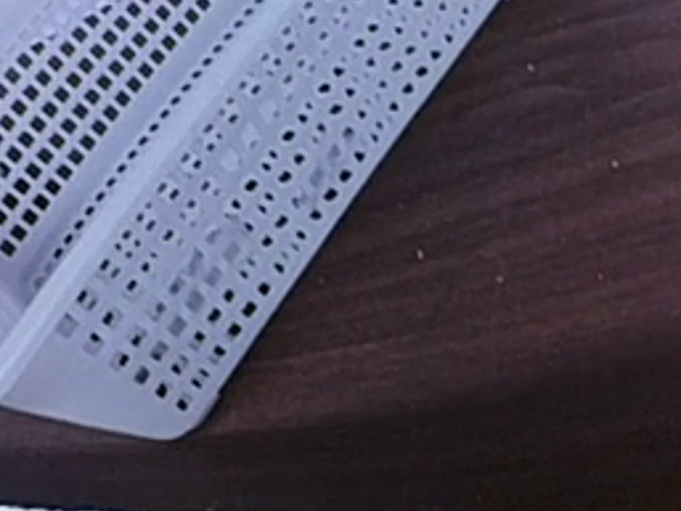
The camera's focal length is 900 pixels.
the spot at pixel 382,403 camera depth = 12 in
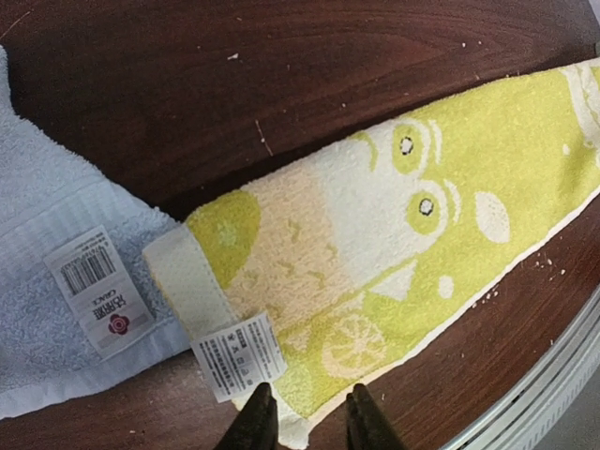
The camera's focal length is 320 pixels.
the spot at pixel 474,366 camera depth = 8 in
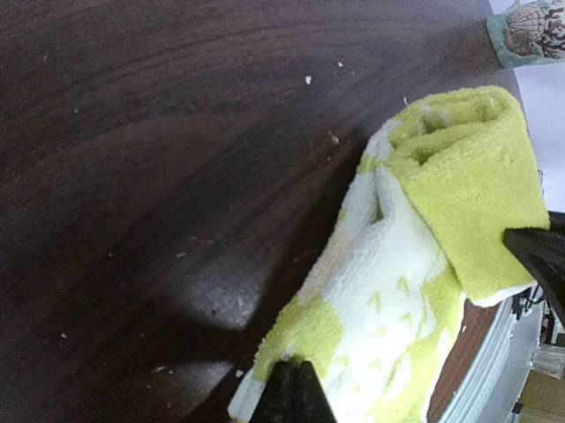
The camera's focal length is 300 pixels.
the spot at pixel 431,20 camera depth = 7 in
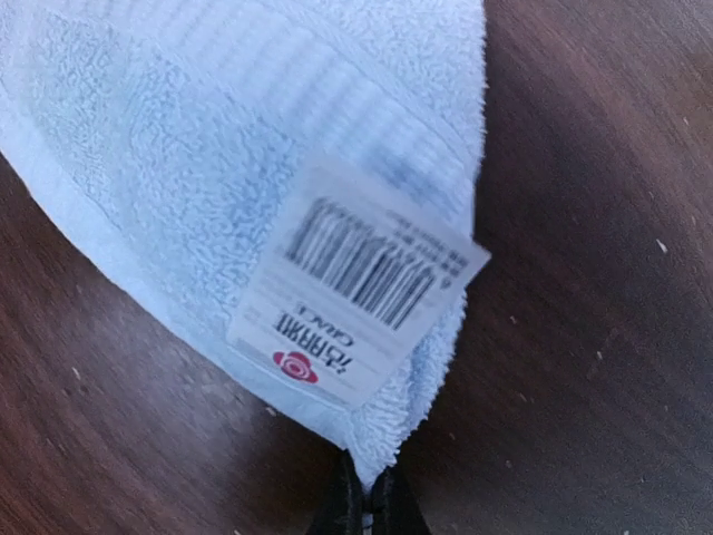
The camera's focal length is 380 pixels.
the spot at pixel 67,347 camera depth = 3 in
